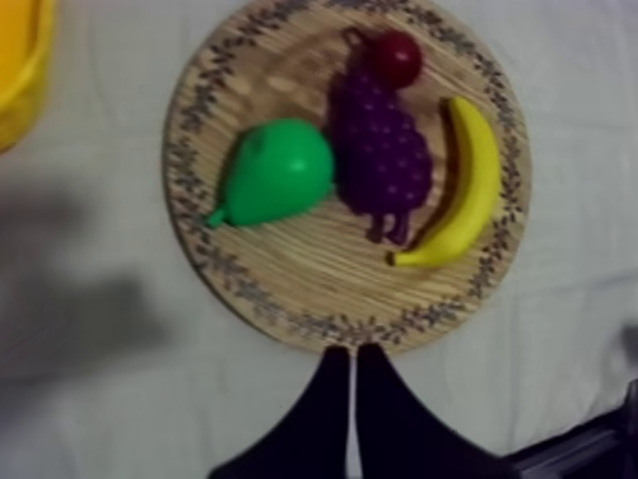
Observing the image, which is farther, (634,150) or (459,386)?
(634,150)

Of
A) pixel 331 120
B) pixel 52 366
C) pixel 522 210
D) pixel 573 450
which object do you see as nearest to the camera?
pixel 52 366

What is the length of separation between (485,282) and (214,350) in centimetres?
24.1

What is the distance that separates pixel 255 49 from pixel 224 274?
178 mm

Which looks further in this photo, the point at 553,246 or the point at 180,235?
the point at 553,246

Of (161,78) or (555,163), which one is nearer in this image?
(161,78)

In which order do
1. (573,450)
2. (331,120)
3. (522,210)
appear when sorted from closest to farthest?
(331,120)
(522,210)
(573,450)

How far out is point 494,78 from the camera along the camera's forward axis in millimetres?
430

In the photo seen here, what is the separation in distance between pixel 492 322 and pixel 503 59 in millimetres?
262

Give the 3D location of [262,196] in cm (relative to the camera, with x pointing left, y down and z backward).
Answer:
(3.8, -2.9, -33.1)

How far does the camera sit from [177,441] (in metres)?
0.36

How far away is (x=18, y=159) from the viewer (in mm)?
324

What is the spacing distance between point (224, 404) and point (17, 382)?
0.17m

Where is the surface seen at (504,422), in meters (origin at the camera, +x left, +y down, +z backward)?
(-0.185, 0.184, -0.445)

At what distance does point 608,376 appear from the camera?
0.49m

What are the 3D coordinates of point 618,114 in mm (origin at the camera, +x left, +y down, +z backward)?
(-358, -153, -499)

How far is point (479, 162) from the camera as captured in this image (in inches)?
15.50

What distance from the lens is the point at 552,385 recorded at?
46.3 cm

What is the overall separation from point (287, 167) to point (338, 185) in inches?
3.15

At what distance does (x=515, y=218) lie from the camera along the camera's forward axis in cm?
43.3

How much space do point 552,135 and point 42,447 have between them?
0.56m

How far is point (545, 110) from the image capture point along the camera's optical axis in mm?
463

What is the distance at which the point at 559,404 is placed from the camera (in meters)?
0.47
